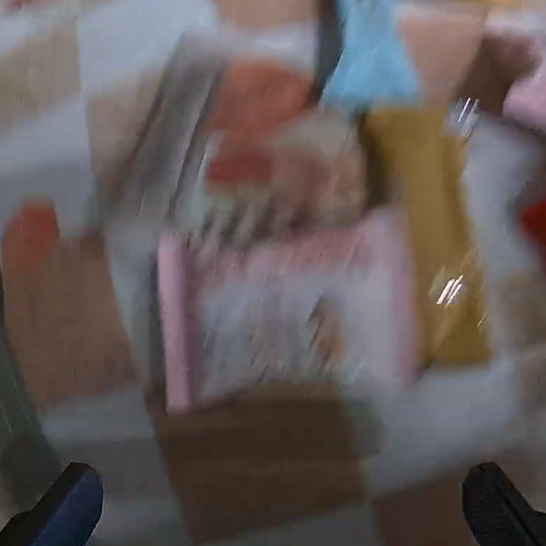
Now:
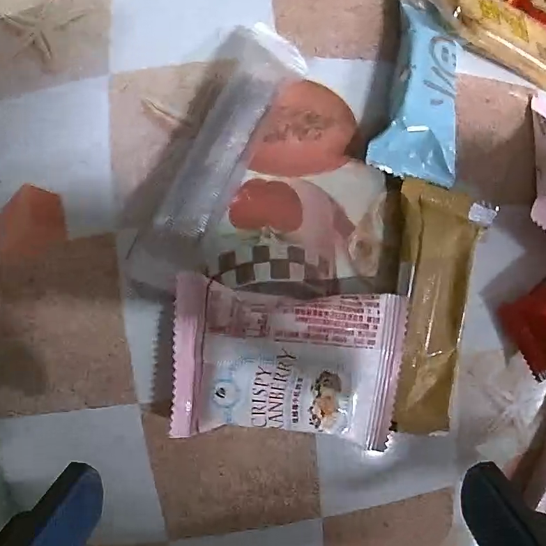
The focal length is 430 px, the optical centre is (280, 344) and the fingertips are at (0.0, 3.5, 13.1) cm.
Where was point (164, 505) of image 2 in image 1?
[182, 502]
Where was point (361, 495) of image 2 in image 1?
[409, 464]
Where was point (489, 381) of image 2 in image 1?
[521, 304]
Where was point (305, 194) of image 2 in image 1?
[274, 146]
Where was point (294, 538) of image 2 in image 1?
[341, 531]
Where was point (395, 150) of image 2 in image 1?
[351, 88]
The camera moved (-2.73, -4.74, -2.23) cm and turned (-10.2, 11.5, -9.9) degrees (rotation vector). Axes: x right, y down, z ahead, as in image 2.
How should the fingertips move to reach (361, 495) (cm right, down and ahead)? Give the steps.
Match in image 1: (409, 464)
Lens distortion: small
Corrected for the turn = (409, 464) rotated by (10.2, -11.5, 9.9) degrees = (302, 394)
Parallax in y = 394 - 495 = -101 px
Pixels from centre = 394 - 344 = 50 px
Depth = (focal length · move down - pixels from centre · move ahead) / parallax = (430 · (-4.74) - 50 · (-2.23)) / (-101) = (-2038.2 - (-111.5)) / (-101) = -1926.7 / (-101) = 19.1 cm
Right of the camera ≈ 3.8 cm
Down from the camera ≈ 7.1 cm
Offset = (right, down, depth) - fingertips = (3.8, 7.1, 19.1) - (0.0, 3.5, 13.1) = (3.8, 3.6, 6.0) cm
Is that point where the fingertips would close? no
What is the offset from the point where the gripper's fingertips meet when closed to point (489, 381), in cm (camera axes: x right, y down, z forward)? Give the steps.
Match in image 1: (521, 304)
Lens distortion: noticeable, but triangulation still works here
Corrected for the turn = (521, 304) rotated by (10.2, -11.5, 9.9) degrees = (431, 265)
Parallax in y = 265 - 381 = -116 px
Pixels from centre = 265 - 344 = -79 px
Depth = (focal length · move down - pixels from centre · move ahead) / parallax = (430 · (-4.74) - (-79) · (-2.23)) / (-116) = (-2038.2 - 176.17) / (-116) = -2214.37 / (-116) = 19.1 cm
Right of the camera ≈ 10.1 cm
Down from the camera ≈ 1.8 cm
Offset = (right, down, depth) - fingertips = (10.1, 1.8, 19.1) - (0.0, 3.5, 13.1) = (10.1, -1.7, 6.0) cm
Is that point where the fingertips would close? no
